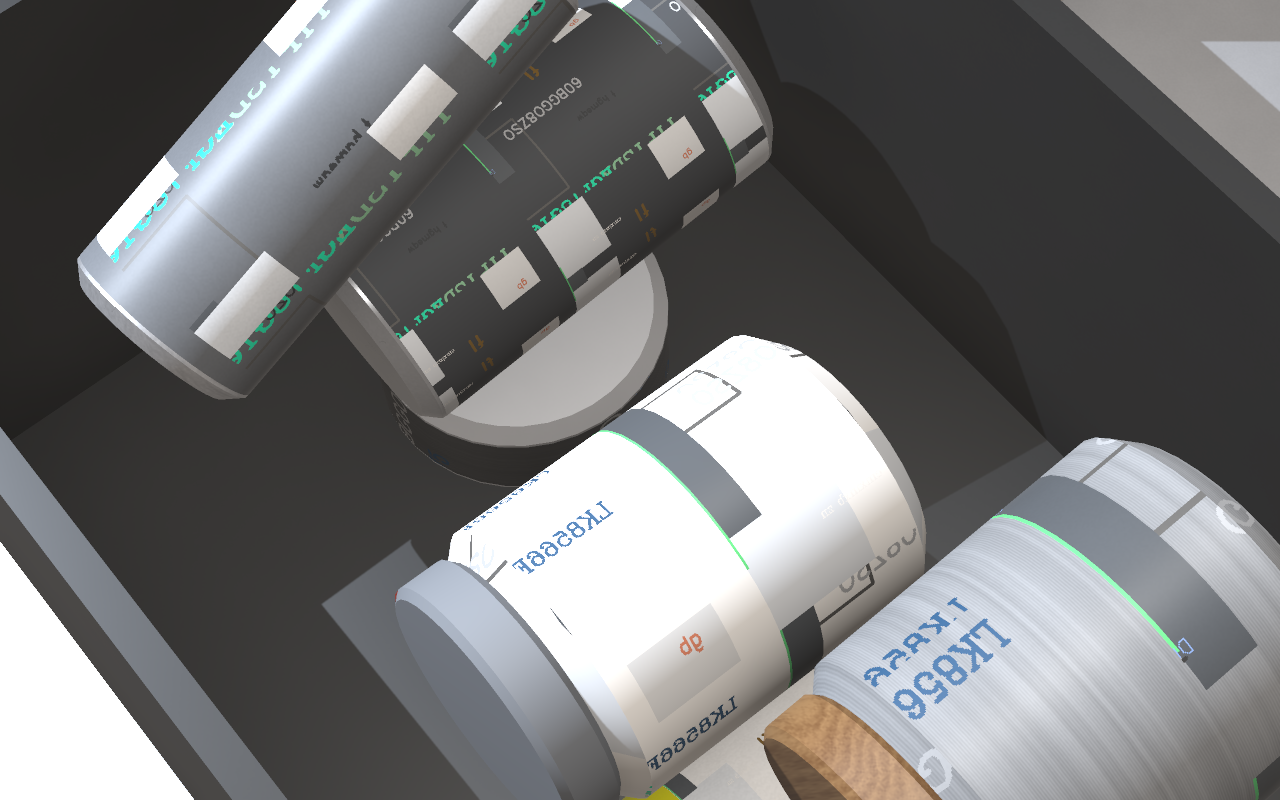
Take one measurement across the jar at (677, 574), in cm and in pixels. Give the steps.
Physical size ≈ 12.2 cm
Opposite edges: (461, 729), (880, 430)
Size in pixels = √((880 − 461)² + (729 − 430)²) = 515 px
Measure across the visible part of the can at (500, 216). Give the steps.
Physical size ≈ 12.8 cm
Opposite edges: (348, 338), (726, 37)
Size in pixels = √((726 − 348)² + (338 − 37)²) = 483 px
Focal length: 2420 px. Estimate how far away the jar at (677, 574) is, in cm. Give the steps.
Depth = focal length × physical size ÷ size in pixels = 2420 × 12.2 ÷ 515 = 57.3 cm
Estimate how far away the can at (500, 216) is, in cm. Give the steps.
Depth = focal length × physical size ÷ size in pixels = 2420 × 12.8 ÷ 483 = 64.1 cm
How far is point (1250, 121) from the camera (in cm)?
74.9
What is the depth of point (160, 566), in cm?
68.6
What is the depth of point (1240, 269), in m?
0.55
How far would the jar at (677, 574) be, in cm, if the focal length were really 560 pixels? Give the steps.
Depth = focal length × physical size ÷ size in pixels = 560 × 12.2 ÷ 515 = 13.3 cm
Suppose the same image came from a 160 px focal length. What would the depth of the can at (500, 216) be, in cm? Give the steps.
Depth = focal length × physical size ÷ size in pixels = 160 × 12.8 ÷ 483 = 4.2 cm
